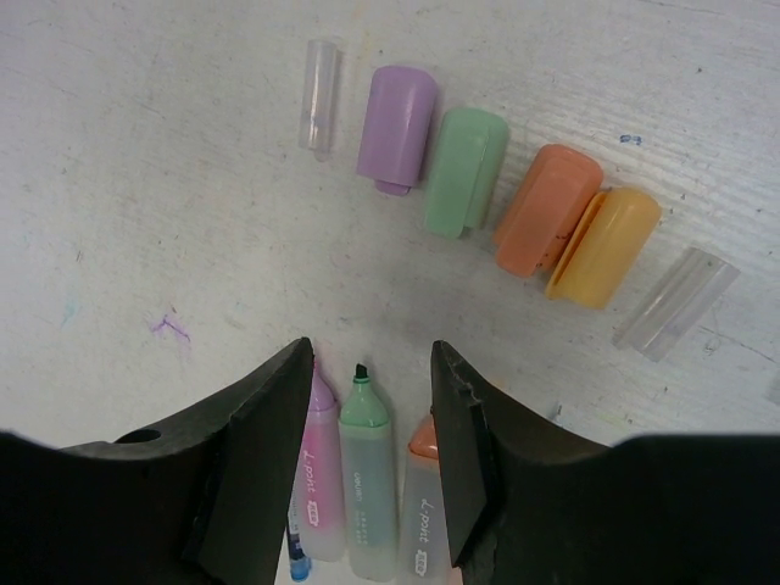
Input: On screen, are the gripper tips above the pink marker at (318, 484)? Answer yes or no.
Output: Yes.
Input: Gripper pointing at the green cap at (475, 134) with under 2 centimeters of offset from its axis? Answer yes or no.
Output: No
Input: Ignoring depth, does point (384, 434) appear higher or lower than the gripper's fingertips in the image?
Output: Point (384, 434) is lower in the image.
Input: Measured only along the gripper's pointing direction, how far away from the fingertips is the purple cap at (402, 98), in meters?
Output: 0.079 meters forward.
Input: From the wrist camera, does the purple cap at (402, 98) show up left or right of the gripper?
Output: It's right for the purple cap at (402, 98).
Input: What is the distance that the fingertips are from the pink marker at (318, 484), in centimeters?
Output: My estimate: 9.9 centimeters.
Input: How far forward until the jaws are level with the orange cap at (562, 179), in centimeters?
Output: 4.7 centimeters forward.
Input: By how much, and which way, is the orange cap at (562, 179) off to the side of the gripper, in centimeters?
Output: Estimate: 6.2 centimeters right.
